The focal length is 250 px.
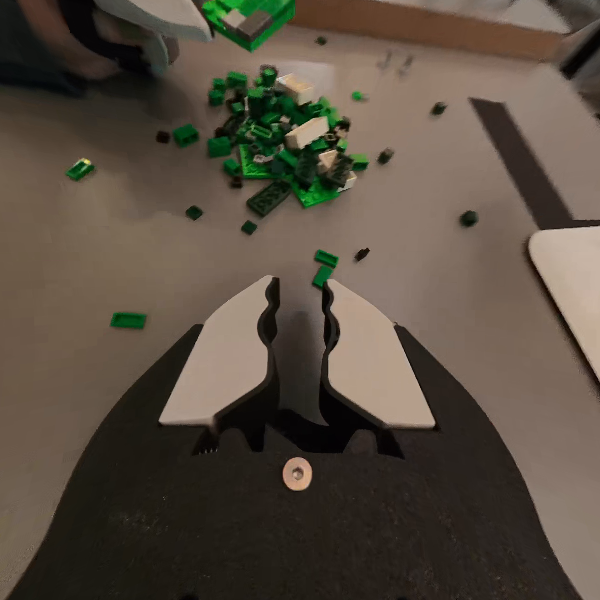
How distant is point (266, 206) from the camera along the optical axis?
0.185m

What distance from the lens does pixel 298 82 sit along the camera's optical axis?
22.1 cm

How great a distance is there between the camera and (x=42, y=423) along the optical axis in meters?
0.121

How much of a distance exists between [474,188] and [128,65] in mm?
315

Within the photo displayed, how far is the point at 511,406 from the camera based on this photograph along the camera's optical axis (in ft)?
0.537

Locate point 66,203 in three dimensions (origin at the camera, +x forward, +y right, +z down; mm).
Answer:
(163, -152, -63)

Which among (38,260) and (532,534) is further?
(38,260)

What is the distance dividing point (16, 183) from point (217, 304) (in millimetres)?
154

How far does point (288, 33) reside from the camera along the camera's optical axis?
0.913ft

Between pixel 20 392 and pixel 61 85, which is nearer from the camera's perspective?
pixel 20 392

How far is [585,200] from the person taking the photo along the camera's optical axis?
10.12 inches

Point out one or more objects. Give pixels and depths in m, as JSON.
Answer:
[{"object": "grey table", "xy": [97, 243], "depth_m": 0.158}]

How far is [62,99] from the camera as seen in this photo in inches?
7.61

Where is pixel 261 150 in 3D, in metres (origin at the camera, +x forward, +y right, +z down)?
(0.195, -0.030, -0.116)

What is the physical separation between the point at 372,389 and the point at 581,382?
21.2 centimetres

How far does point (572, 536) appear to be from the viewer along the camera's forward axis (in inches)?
5.57

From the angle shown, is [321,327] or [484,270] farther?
[484,270]

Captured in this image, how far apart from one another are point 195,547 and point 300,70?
1.153 ft
